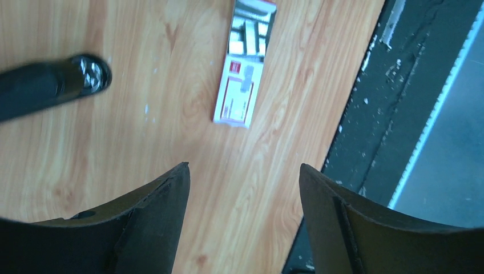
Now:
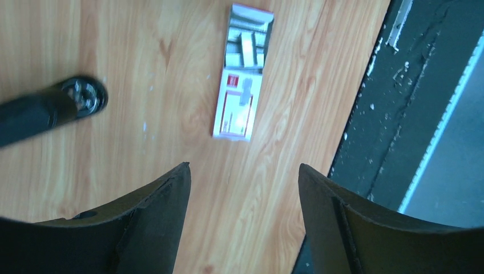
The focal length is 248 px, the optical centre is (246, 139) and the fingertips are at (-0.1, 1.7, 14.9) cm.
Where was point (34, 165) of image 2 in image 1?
[32, 142]
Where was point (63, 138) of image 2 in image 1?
[64, 116]
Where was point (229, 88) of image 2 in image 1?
[231, 74]
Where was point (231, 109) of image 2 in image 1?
[232, 95]
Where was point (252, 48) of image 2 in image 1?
[254, 37]
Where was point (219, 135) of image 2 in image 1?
[219, 121]
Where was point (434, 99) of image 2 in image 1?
[423, 97]
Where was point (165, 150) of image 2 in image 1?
[165, 134]
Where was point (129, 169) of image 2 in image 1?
[129, 151]
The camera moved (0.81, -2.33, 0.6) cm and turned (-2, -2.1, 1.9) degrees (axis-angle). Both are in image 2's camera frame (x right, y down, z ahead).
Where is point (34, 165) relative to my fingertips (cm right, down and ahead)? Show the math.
In image 1: (32, 142)
Lens distortion: small
Without the rotation = (32, 142) rotated by (2, 2.1, -1.9) degrees = (48, 140)
Shift in y = 140 − 165 = -25 px
Pixels from centre = 140 − 139 = 1 px
Depth = (focal length × move down − pixels from centre × move ahead) / shift = (248 × (-2.33) − 1 × 0.6) / (-25) = (-577.84 − 0.6) / (-25) = -578.44 / (-25) = 23.1 cm
Right of the camera ≈ -20.0 cm
Down from the camera ≈ 2.5 cm
Offset = (right, down, depth) − fingertips = (-20.0, 2.5, 23.1) − (-0.1, 1.7, 14.9) = (-19.9, 0.8, 8.2) cm
Between the fingers? no
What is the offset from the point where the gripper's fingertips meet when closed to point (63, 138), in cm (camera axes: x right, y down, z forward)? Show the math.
In image 1: (64, 116)
Lens distortion: small
Without the rotation = (64, 116) rotated by (2, 2.1, -1.9) degrees = (76, 114)
Shift in y = 114 − 138 = -24 px
Pixels from centre = 114 − 139 = -25 px
Depth = (focal length × move down − pixels from centre × move ahead) / shift = (248 × (-2.33) − (-25) × 0.6) / (-24) = (-577.84 − (-15)) / (-24) = -562.84 / (-24) = 23.5 cm
Right of the camera ≈ -17.6 cm
Down from the camera ≈ 0.0 cm
Offset = (right, down, depth) − fingertips = (-17.6, 0.0, 23.5) − (-0.1, 1.7, 14.9) = (-17.5, -1.7, 8.6) cm
Between the fingers? no
